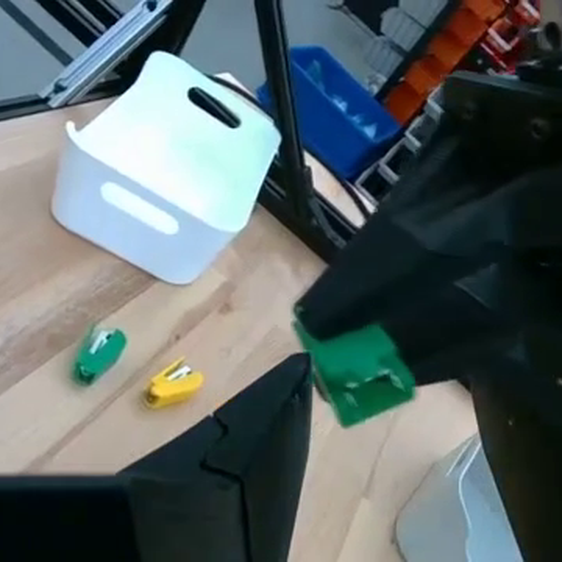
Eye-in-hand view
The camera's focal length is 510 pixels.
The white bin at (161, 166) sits 48.2 cm from the camera.
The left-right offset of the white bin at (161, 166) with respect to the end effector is 18.4 cm left.
